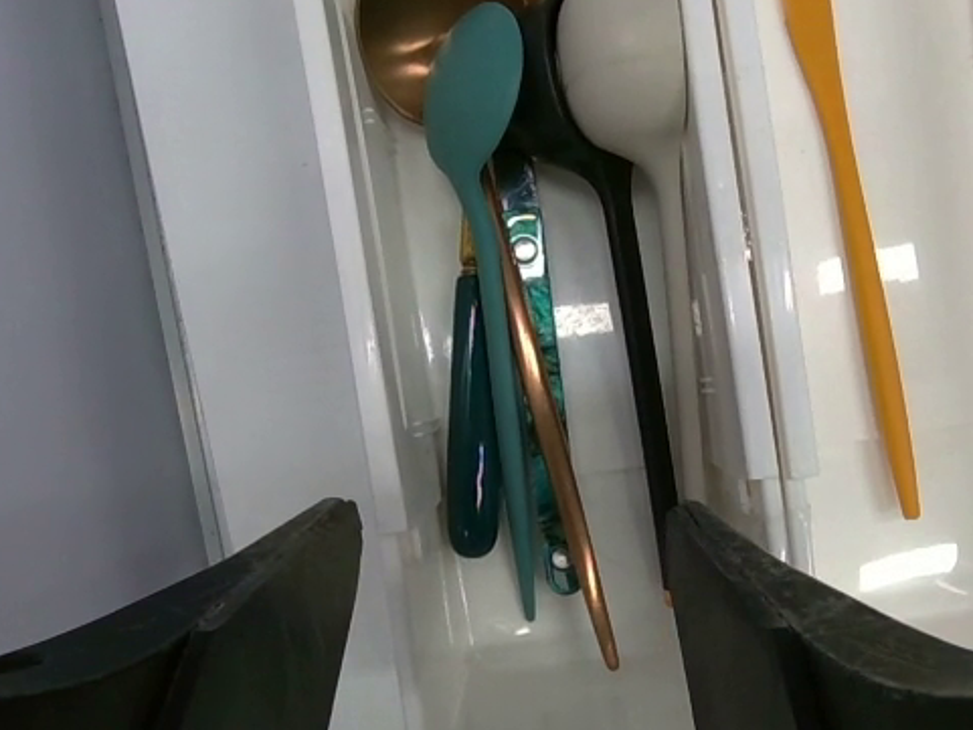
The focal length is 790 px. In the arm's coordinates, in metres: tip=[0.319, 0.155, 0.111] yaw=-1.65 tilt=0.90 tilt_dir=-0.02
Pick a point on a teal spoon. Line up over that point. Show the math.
Teal spoon: pixel (470, 96)
Spot straight below the gripper: (541, 481)
Offset right in the picture ~ -0.016 m
Offset up in the picture ~ 0.101 m
Picture right, in the arm's axes = (cos(yaw), sin(yaw)) = (cos(-1.65), sin(-1.65)) = (-0.079, -0.997)
Picture up, in the arm's axes = (-sin(yaw), cos(yaw)) = (0.997, -0.079)
Move = offset right * picture right + offset up * picture up = -0.016 * (-0.079, -0.997) + 0.101 * (0.997, -0.079) = (0.102, 0.008) m
Target = tip + move = (0.319, 0.155) + (0.102, 0.008) = (0.421, 0.163) m
Length of the move = sqrt(0.102**2 + 0.008**2) = 0.102 m
Lined up before the move (within 0.02 m)? 0.102 >= 0.02, so no
